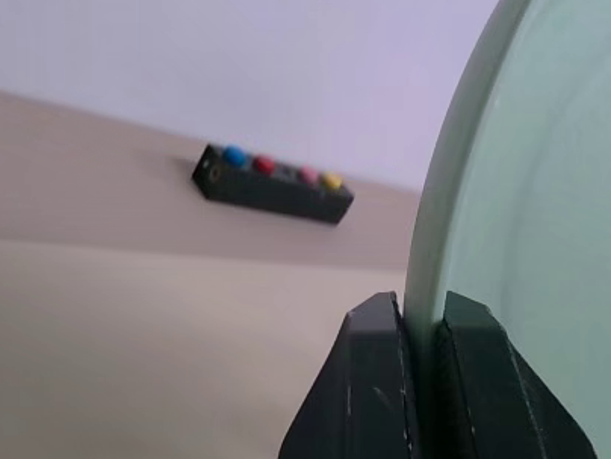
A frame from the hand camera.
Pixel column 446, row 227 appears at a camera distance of 79mm.
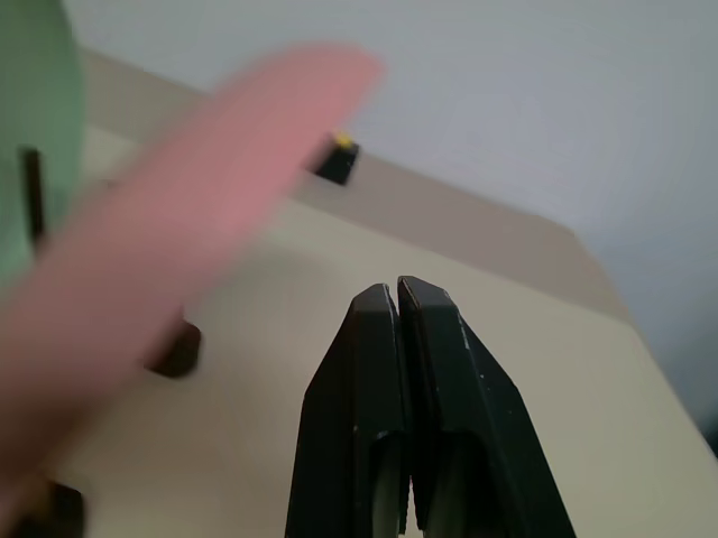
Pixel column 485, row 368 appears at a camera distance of 69mm.
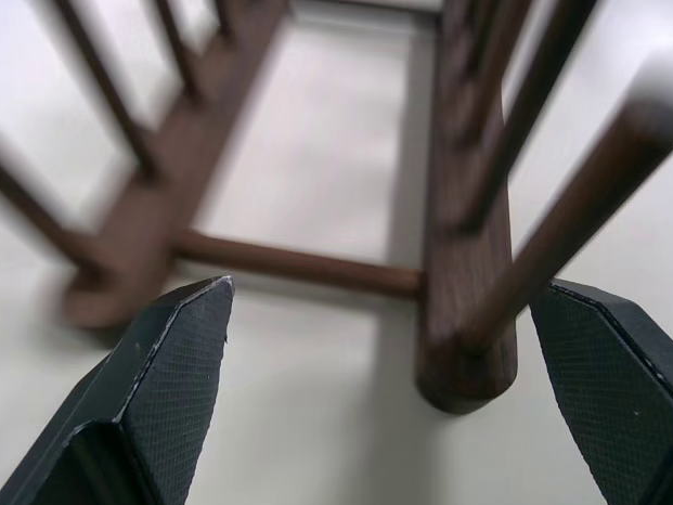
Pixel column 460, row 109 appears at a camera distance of 165mm.
